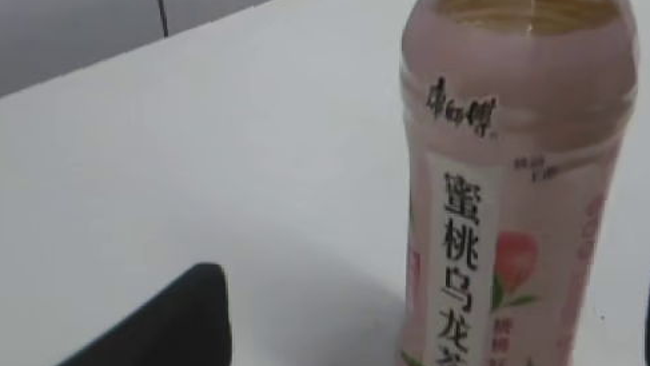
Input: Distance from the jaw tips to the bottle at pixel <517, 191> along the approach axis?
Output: Close to 51 millimeters.
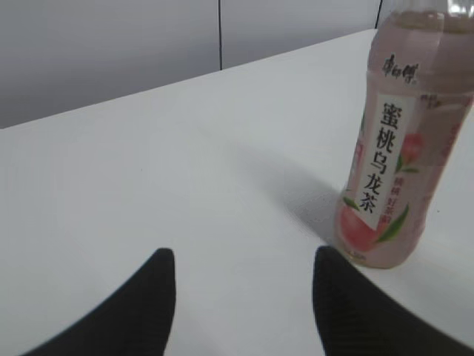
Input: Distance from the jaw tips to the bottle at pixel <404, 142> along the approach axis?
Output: Close to 112 millimeters.
